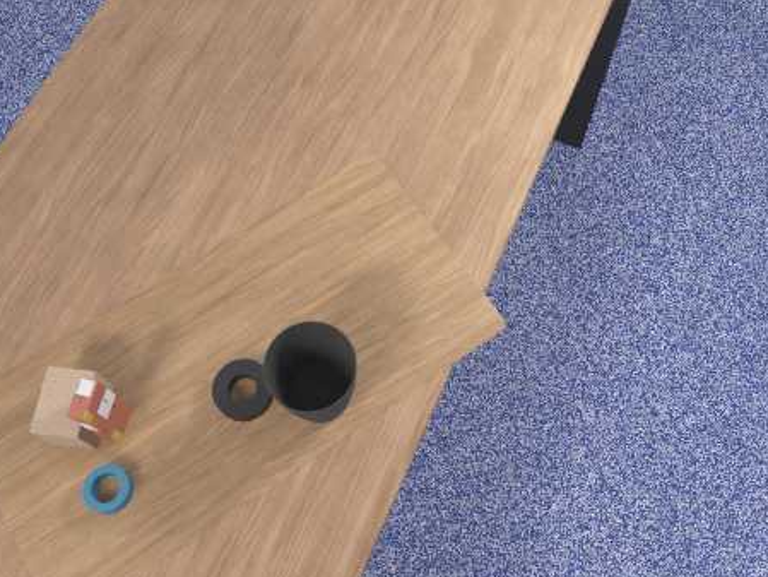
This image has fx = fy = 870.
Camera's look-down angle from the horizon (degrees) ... 69 deg
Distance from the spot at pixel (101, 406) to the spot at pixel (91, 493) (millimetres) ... 107 millimeters
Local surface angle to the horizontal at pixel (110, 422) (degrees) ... 90 deg
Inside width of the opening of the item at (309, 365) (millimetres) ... 95 millimeters
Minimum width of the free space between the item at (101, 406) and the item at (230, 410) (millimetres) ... 94 millimeters
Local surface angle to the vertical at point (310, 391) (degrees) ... 90 deg
